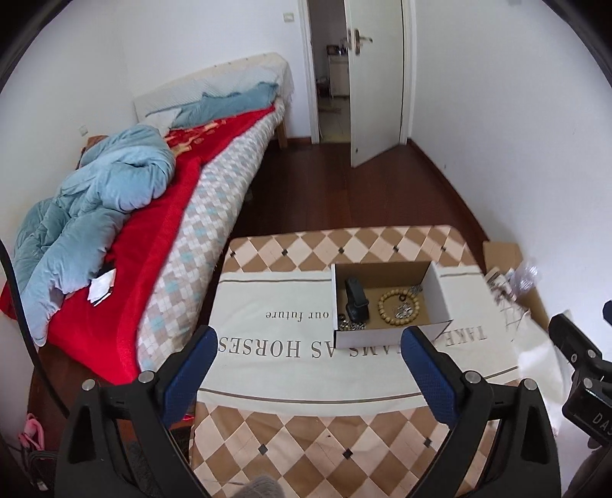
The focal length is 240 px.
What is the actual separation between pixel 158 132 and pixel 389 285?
4.157 ft

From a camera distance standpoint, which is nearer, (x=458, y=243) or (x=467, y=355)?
(x=467, y=355)

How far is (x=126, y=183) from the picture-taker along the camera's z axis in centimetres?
52.3

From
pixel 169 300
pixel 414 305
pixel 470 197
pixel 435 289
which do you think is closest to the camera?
pixel 435 289

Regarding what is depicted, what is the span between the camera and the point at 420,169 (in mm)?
1619

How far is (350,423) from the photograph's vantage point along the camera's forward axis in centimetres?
27.3

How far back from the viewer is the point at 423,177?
1541 mm

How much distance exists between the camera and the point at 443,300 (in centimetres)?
32.1

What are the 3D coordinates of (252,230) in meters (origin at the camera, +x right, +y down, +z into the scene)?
(-0.306, -0.159, 1.262)

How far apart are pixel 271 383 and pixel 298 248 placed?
0.940 ft

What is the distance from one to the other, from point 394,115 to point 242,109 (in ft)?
4.236

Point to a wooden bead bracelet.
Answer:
[390,303]

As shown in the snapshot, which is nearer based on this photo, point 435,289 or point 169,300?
point 435,289

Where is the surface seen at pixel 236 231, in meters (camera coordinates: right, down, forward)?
(-0.398, -0.160, 1.272)

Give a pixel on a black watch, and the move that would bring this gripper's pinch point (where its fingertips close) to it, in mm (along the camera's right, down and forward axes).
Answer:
(356, 299), offset (76, 27, 229)

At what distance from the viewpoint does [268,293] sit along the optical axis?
0.438 meters

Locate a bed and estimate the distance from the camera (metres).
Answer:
[153, 230], 0.525 metres

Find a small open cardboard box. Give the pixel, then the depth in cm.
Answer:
(386, 339), 32.8 cm

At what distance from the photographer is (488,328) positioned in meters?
0.335

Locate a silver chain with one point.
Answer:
(350, 326)

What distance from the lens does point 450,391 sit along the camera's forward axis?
0.063 meters

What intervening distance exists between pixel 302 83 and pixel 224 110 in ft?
2.391
